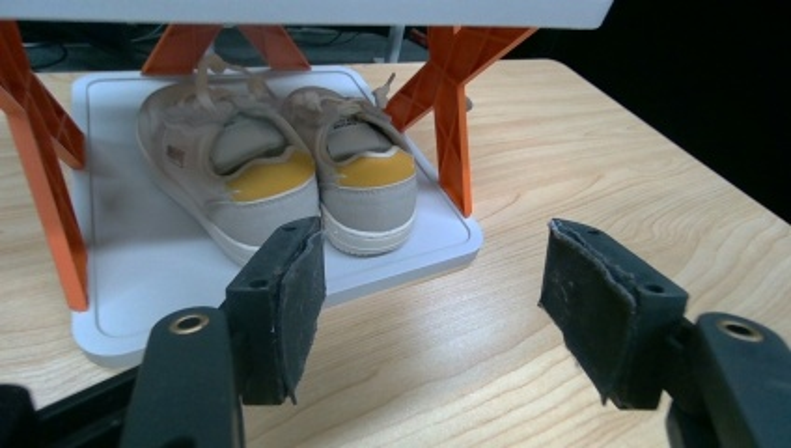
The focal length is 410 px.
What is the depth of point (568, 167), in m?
0.399
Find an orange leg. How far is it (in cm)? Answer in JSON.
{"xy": [465, 49], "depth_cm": 26.2}
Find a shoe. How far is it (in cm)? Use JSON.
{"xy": [226, 154], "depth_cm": 21.5}
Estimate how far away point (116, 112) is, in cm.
30.3
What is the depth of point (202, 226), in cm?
24.9
